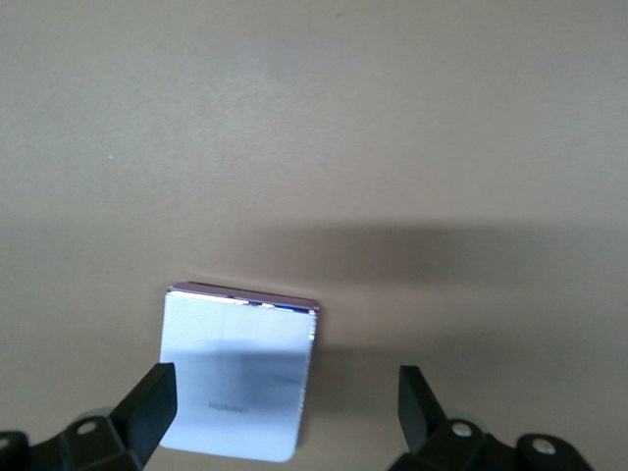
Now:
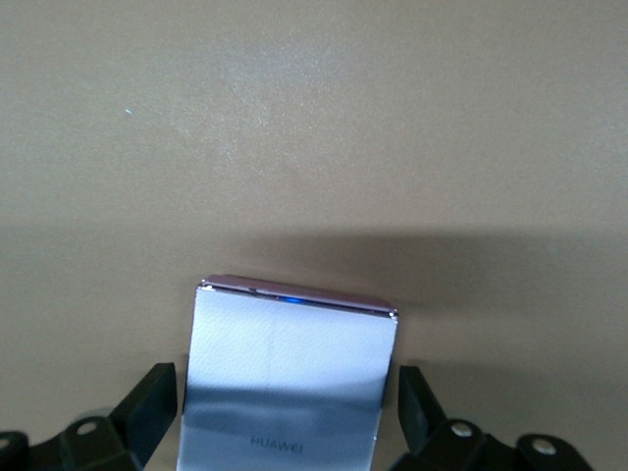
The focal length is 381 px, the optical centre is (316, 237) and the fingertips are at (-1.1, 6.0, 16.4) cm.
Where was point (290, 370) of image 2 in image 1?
[237, 353]
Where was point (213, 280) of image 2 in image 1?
[179, 286]
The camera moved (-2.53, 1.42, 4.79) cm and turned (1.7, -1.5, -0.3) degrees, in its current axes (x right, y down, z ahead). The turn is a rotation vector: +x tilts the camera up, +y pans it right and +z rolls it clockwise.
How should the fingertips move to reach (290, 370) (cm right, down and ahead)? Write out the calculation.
Match in image 1: (237, 353)
Lens distortion: small
Without the rotation = (237, 353) rotated by (-1.7, 1.5, 0.3) degrees = (246, 364)
Disparity in x = 246 - 290 = -44 px
Pixels from centre = 246 - 316 = -70 px
Depth = (focal length · move right - pixels from centre · move ahead) / disparity = (381 · (-2.53) - (-70) · 4.79) / (-44) = (-963.93 - (-335.3)) / (-44) = -628.63 / (-44) = 14.3 cm
Right of the camera = (x - centre x) · depth / focal length = (290 - 316) · 14.3 / 381 = -1.0 cm
Down from the camera = (y - centre y) · depth / focal length = (370 - 237) · 14.3 / 381 = 5.0 cm
From the fingertips = (right, down, depth) - fingertips = (-1.0, 5.0, 14.3) - (-1.1, 6.0, 16.4) = (0.1, -1.0, -2.1) cm
Is that point where the fingertips would close? maybe
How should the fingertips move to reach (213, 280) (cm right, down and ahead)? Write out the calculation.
Match in image 1: (179, 286)
Lens distortion: small
Without the rotation = (179, 286) rotated by (-1.7, 1.5, 0.3) degrees = (189, 296)
Disparity in x = 189 - 213 = -24 px
Pixels from centre = 189 - 316 = -127 px
Depth = (focal length · move right - pixels from centre · move ahead) / disparity = (381 · (-2.53) - (-127) · 4.79) / (-24) = (-963.93 - (-608.33)) / (-24) = -355.6 / (-24) = 14.8 cm
Right of the camera = (x - centre x) · depth / focal length = (213 - 316) · 14.8 / 381 = -4.0 cm
Down from the camera = (y - centre y) · depth / focal length = (280 - 237) · 14.8 / 381 = 1.7 cm
From the fingertips = (right, down, depth) - fingertips = (-4.0, 1.7, 14.8) - (-1.1, 6.0, 16.4) = (-2.9, -4.3, -1.6) cm
Is that point where the fingertips would close? no
